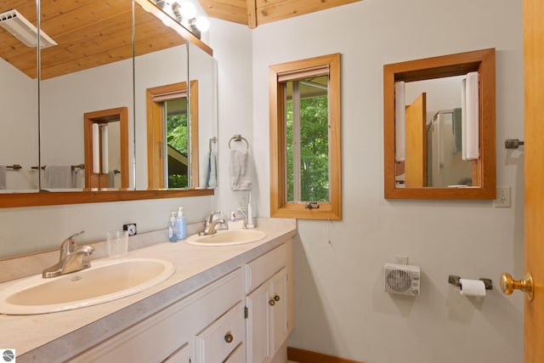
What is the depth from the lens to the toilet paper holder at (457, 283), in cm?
154.0
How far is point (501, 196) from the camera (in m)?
1.503
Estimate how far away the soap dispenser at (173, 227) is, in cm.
156.1
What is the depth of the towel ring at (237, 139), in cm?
204.7
